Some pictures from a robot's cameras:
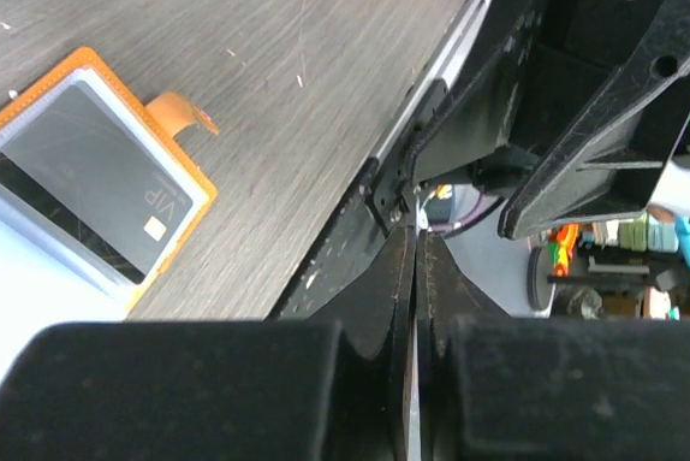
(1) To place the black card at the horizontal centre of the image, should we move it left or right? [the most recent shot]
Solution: right
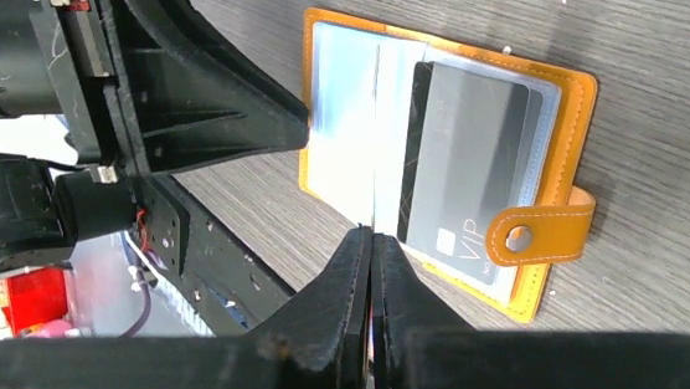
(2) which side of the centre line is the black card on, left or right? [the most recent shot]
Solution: right
